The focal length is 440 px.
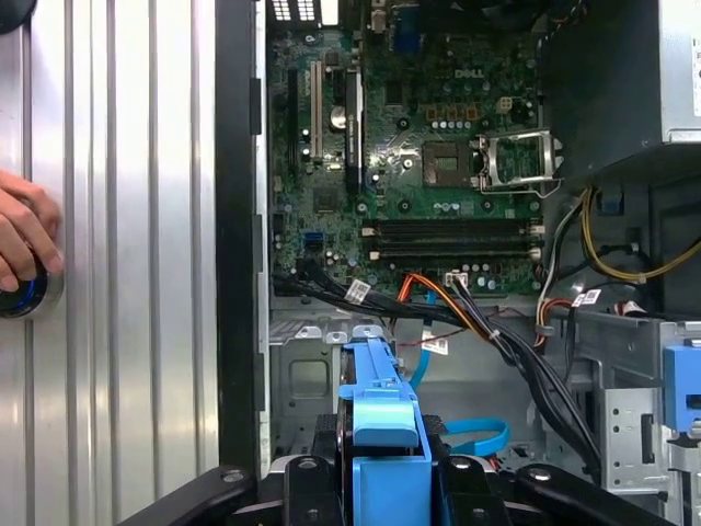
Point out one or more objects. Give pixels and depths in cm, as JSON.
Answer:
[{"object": "motherboard", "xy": [416, 166], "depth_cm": 39.3}]

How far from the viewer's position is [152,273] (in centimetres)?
40.8

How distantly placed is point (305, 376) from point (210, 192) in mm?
194

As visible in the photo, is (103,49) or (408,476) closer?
(408,476)

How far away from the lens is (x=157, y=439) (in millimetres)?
406

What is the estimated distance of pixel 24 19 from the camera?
41.2cm

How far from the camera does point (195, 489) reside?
0.100 metres

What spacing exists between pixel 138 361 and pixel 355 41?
0.357 metres

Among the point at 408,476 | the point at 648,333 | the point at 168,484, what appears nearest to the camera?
the point at 408,476

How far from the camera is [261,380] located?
0.237m

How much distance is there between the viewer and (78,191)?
407mm

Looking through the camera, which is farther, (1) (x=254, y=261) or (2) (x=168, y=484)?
(2) (x=168, y=484)

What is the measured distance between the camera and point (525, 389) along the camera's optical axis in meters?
0.408

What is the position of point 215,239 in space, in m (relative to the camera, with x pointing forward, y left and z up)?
(0.232, 0.071, 0.015)

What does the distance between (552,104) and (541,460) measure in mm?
320

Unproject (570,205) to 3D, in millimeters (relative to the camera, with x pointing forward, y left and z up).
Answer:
(403, -207, 58)

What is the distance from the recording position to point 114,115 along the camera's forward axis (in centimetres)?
40.9

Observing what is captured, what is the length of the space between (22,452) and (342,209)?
375 millimetres
